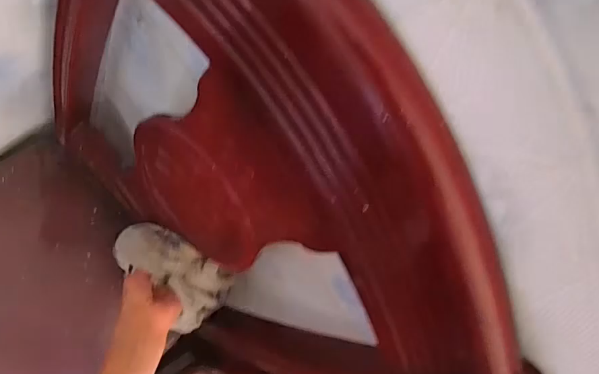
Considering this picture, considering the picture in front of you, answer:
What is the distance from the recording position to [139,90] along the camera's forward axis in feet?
1.640

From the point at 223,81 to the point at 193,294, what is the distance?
30.0 cm

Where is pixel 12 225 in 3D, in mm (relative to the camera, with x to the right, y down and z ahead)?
(-412, 46, 495)

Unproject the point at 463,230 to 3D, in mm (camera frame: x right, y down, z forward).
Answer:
(89, 20, 208)

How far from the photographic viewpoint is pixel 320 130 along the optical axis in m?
0.218

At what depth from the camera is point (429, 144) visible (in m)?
0.197

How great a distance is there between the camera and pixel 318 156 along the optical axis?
0.752ft

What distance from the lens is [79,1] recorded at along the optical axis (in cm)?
25.3

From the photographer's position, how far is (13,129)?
48.7 centimetres

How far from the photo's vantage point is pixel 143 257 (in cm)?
45.3

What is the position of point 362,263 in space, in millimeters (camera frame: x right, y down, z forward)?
(39, 45, 247)

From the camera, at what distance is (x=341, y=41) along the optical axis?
0.612 ft

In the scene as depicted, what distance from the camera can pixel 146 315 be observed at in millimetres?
381
